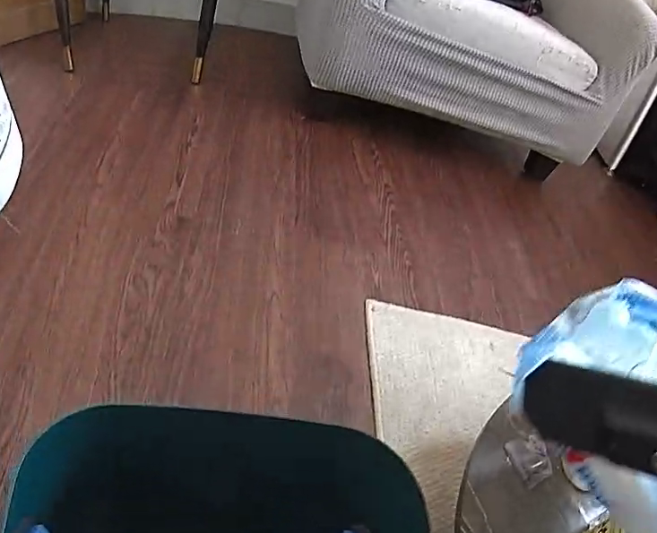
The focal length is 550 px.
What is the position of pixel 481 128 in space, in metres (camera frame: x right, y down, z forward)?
(0.337, -0.304, 1.136)

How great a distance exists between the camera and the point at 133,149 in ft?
3.090

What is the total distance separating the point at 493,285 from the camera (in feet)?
3.081

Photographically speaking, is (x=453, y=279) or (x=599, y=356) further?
(x=453, y=279)

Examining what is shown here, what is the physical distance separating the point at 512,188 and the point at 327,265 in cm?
62.3

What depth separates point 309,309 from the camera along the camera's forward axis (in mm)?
761

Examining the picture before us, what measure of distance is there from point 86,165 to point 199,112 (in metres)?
0.298

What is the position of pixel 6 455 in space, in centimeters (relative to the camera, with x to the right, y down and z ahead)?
(-33.6, 19.2, 48.2)

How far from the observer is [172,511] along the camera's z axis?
0.361m

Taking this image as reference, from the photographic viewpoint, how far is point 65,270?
692 millimetres

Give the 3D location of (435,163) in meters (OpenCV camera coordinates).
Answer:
(0.240, -0.231, 1.194)

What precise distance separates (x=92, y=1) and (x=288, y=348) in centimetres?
130.4

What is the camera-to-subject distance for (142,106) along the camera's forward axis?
3.491 ft

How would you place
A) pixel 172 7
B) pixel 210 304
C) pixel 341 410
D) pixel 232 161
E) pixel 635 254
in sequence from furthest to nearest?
pixel 172 7 > pixel 635 254 > pixel 232 161 > pixel 210 304 > pixel 341 410

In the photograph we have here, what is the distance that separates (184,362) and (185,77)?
814 millimetres

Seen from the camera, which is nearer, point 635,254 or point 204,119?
point 204,119

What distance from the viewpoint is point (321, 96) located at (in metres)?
1.276

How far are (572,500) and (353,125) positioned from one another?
2.998 ft

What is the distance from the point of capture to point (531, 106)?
1.085 m

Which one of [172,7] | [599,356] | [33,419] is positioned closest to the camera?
[599,356]

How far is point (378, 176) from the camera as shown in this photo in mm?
1080

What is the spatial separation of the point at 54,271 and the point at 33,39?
0.942m

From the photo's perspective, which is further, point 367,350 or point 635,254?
point 635,254
